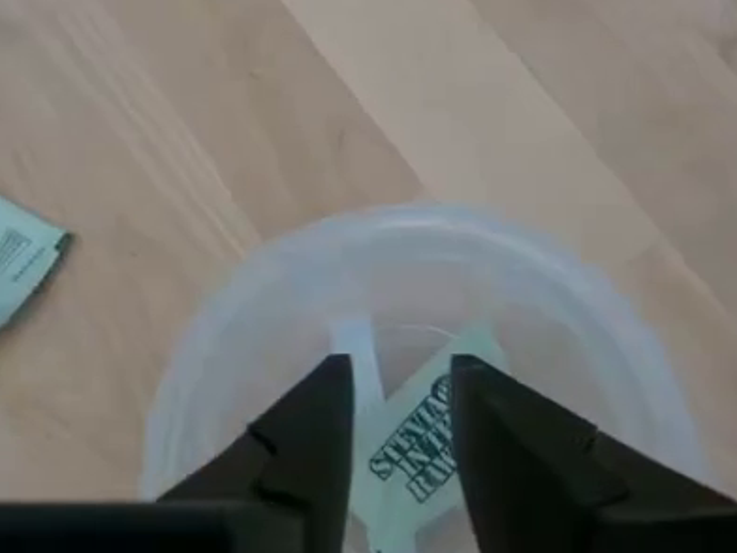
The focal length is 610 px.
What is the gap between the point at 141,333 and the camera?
0.175 metres

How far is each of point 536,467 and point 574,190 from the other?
4.77 inches

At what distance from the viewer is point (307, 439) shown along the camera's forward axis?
72mm

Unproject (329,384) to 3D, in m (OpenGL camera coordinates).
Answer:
(-0.006, -0.016, -0.090)

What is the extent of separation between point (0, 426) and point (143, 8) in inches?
5.39

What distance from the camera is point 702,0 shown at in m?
0.183

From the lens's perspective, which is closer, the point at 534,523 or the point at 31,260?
the point at 534,523

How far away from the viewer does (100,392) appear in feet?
0.566

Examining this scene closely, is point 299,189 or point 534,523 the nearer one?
point 534,523

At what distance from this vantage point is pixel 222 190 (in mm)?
180

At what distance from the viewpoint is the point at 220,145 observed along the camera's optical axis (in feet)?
0.599

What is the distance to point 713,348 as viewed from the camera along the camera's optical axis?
0.166 metres

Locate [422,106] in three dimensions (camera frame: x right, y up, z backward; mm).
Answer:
(16, 51, -181)

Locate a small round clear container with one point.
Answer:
(205, 375)

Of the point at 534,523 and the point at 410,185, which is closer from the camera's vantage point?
the point at 534,523

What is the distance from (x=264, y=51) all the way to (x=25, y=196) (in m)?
0.087

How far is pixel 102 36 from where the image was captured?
19.1 centimetres

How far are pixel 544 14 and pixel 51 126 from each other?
6.17 inches

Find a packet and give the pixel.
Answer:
(414, 444)
